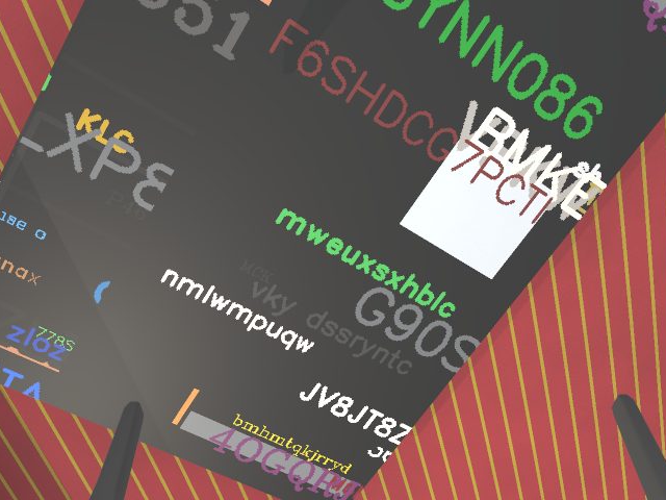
Q1. From where this photo was taken, how far away is the book at (299,211)? No need to be exact.
A1. roughly 18 cm

Q2. Looking at this photo, what's the depth of pixel (650,205)? No need to be exact.
A2. roughly 22 cm

Q3. distance camera pixel (623,81)
No need to be exact.
A3. roughly 18 cm

Q4. From this vantage point, how far off is pixel (446,118)? No need to be exact.
A4. roughly 18 cm

Q5. If I'm looking through this camera, how far away is pixel (110,265)? No need to be exact.
A5. roughly 18 cm

